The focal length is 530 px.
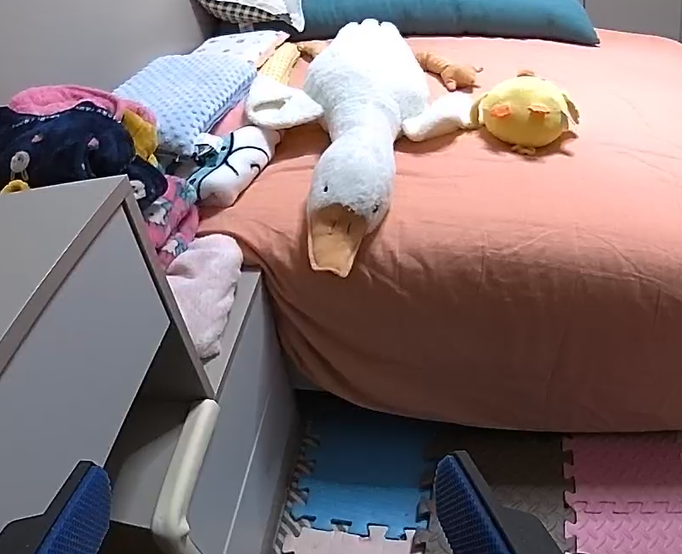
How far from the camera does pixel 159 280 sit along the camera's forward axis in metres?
0.518

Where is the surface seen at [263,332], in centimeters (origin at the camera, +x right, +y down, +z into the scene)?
(-12.7, 9.1, 85.3)

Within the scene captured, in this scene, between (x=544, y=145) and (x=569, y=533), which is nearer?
(x=569, y=533)

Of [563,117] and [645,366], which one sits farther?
[563,117]

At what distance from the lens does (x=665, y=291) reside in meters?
0.752

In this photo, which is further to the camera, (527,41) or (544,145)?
(527,41)

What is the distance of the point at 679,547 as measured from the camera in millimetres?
756

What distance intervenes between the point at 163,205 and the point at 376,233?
1.099 ft

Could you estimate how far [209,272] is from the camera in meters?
0.756

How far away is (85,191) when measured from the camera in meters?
0.442

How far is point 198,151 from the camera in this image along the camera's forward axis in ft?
2.996

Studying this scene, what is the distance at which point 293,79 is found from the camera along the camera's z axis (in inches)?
56.31

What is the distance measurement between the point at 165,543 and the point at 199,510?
0.226ft

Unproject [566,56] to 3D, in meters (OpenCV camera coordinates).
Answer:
(0.744, -0.720, 1.486)

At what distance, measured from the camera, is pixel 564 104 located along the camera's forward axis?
986mm

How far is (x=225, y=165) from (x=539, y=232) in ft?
1.808

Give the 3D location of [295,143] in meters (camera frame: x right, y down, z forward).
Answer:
(-0.090, -0.280, 1.076)

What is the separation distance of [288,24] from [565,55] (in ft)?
3.083

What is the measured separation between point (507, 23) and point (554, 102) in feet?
2.884

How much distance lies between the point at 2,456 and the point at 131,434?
333 mm

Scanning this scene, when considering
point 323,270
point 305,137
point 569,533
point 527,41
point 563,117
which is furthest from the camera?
point 527,41

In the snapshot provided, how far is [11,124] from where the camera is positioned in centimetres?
67.3

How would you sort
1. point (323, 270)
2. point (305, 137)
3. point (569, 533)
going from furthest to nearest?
point (305, 137)
point (569, 533)
point (323, 270)
